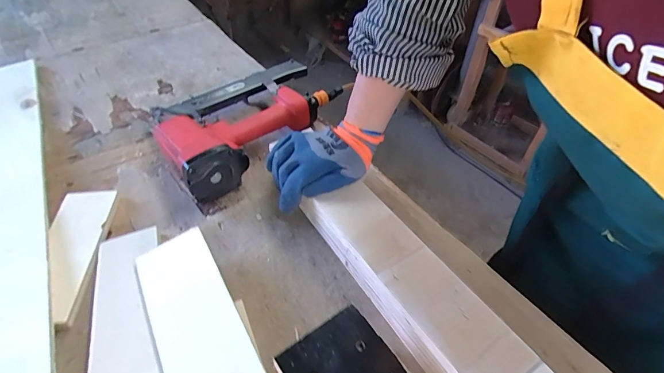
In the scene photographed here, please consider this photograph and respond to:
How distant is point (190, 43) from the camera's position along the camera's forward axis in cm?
90.2

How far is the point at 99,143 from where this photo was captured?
0.66m

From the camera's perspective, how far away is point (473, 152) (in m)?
1.49

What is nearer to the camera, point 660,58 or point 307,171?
point 660,58

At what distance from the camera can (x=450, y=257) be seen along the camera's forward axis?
1.609 ft

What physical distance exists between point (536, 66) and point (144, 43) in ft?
3.05

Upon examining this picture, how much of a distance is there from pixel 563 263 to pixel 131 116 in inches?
30.60

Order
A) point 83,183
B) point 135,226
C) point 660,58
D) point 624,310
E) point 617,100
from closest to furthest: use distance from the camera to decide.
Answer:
point 660,58, point 617,100, point 624,310, point 135,226, point 83,183

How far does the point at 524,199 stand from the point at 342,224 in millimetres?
357

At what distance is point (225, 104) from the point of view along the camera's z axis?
2.220 ft

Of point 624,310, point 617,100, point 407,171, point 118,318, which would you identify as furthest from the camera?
point 407,171

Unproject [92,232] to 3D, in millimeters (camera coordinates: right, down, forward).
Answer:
(-332, 63, 513)

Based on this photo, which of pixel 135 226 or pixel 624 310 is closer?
pixel 624 310

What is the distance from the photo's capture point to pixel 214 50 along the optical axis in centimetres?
85.8

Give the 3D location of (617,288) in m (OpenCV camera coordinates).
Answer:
(0.337, 0.120, 0.436)

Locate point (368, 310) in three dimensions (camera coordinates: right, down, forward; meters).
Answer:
(0.043, 0.146, 0.434)

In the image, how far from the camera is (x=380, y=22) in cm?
40.4

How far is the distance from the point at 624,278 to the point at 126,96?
87.4cm

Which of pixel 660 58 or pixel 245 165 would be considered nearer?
pixel 660 58

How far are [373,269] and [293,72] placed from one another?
476 mm

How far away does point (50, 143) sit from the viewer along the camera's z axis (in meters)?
0.66

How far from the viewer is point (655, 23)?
0.17m

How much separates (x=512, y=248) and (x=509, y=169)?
89.6 centimetres
